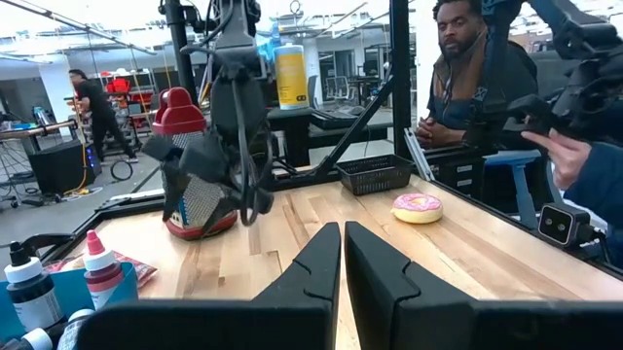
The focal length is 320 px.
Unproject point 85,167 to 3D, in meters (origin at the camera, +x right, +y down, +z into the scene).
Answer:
(-2.922, -0.132, 3.980)

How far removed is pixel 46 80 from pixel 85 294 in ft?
17.159

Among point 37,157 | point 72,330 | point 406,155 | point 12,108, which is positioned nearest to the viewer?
point 72,330

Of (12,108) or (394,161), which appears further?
(12,108)

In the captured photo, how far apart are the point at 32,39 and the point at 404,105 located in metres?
5.248

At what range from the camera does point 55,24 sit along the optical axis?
156.27 inches

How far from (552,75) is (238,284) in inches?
46.73

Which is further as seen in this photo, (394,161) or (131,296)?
(394,161)

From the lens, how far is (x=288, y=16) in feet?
12.318

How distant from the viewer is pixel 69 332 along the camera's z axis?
0.304 m

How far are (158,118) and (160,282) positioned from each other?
0.870ft

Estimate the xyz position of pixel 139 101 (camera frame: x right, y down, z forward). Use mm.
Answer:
(-2382, -1044, 4269)

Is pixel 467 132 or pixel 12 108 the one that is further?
pixel 12 108

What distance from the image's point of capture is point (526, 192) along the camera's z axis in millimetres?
989

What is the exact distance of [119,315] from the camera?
34mm

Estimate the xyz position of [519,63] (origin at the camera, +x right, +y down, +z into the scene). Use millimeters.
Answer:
(592, -331, 901)

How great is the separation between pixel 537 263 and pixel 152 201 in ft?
2.400

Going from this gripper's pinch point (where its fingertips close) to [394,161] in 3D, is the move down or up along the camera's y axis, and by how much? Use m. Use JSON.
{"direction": "up", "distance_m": 0.058}

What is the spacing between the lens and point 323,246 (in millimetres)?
84

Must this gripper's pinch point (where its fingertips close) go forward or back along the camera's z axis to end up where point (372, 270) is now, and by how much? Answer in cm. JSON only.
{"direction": "back", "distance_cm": 3.5}

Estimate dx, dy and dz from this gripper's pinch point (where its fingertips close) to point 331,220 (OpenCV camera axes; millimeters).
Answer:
(21, 58, 467)

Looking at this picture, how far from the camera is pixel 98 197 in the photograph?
365.2cm

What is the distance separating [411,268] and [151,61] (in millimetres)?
4920

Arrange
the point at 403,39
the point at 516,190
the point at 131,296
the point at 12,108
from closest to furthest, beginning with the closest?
the point at 131,296 < the point at 403,39 < the point at 516,190 < the point at 12,108

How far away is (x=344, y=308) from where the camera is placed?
35.4 cm

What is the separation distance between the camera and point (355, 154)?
92.5cm

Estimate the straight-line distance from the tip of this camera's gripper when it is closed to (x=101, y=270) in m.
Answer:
0.327
